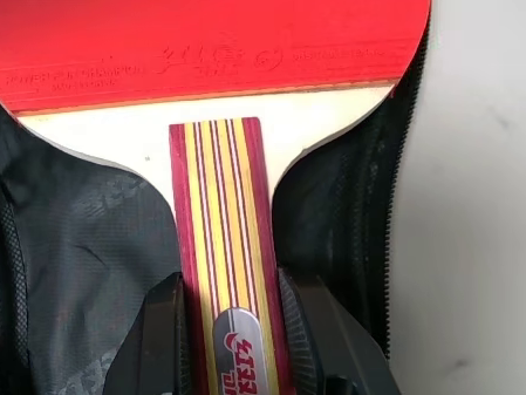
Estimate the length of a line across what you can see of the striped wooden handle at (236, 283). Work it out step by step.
Actual size ≈ 2.4 cm
Edges: (186, 289), (276, 280)
Size in the image = √((276 - 186)² + (289 - 280)²) = 90 px
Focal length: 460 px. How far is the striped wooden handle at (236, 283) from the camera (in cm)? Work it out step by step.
Distance = focal length × actual size / size in the image = 460 × 2.4 / 90 = 12.3 cm
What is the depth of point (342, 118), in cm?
13.7
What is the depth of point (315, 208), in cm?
14.9
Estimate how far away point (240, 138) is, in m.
0.133
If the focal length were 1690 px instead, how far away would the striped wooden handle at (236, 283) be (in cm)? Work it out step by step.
Distance = focal length × actual size / size in the image = 1690 × 2.4 / 90 = 45.1 cm
